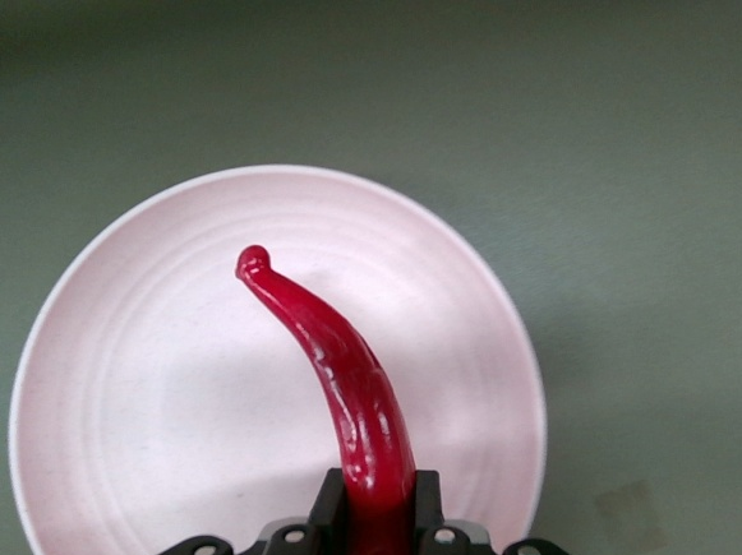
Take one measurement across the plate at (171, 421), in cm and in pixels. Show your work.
Real size ≈ 19.1 cm
Edges: (13, 401), (528, 339)
Size in the image = √((528 - 13)² + (401 - 339)²) = 519 px
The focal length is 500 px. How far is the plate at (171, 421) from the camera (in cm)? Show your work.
Depth = focal length × real size / size in the image = 500 × 19.1 / 519 = 18.4 cm
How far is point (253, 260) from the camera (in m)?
0.146
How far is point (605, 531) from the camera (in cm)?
20.1
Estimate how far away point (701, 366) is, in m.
0.202
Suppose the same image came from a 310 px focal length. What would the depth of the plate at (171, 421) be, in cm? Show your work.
Depth = focal length × real size / size in the image = 310 × 19.1 / 519 = 11.4 cm
